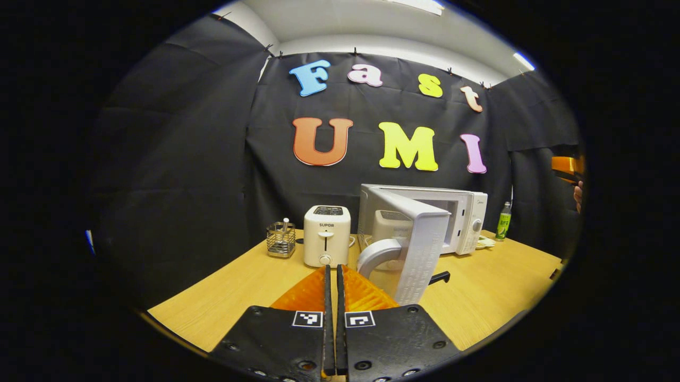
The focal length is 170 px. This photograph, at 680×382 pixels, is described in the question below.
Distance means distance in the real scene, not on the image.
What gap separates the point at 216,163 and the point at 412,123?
1.003 metres

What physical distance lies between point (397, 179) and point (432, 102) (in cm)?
63.2

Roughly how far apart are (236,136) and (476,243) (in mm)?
1105

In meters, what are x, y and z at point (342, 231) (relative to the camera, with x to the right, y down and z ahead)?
(0.012, 0.102, 0.387)

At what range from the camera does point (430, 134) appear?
0.789 m

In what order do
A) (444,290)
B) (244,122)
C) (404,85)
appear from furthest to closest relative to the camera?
(404,85) > (244,122) > (444,290)

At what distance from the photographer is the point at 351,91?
80.1cm

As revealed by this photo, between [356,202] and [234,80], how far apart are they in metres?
0.956

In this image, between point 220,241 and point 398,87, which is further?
point 398,87

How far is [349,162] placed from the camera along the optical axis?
0.802m

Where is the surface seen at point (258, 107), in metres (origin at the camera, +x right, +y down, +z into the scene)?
(-0.429, -0.523, 0.736)

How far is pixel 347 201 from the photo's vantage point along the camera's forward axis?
0.802 m

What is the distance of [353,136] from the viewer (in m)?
0.802

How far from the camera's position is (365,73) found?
2.607ft

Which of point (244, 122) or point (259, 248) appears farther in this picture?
point (244, 122)

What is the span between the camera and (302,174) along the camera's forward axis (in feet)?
2.600

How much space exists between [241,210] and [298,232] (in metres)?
0.341

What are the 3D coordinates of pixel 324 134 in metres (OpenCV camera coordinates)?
(-0.067, -0.332, 0.798)

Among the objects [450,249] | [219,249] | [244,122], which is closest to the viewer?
[450,249]

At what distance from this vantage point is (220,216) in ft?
2.052

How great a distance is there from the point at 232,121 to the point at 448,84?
1.390m

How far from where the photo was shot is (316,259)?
38.9 centimetres

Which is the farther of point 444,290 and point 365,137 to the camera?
point 365,137
